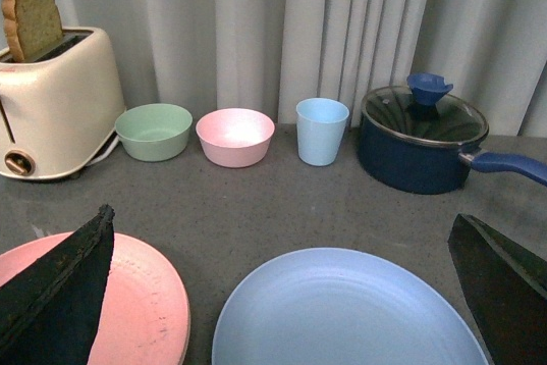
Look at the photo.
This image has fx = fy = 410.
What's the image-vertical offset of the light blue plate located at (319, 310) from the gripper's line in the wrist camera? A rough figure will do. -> down: 27 centimeters
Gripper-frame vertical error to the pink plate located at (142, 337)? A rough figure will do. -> down: 26 centimeters
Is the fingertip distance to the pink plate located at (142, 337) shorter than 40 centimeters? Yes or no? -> yes
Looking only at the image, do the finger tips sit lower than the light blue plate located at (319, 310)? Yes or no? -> no
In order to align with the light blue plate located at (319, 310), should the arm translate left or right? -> right
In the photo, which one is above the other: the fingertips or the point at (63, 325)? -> the fingertips
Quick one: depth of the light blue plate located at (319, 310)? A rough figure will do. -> 39 centimeters
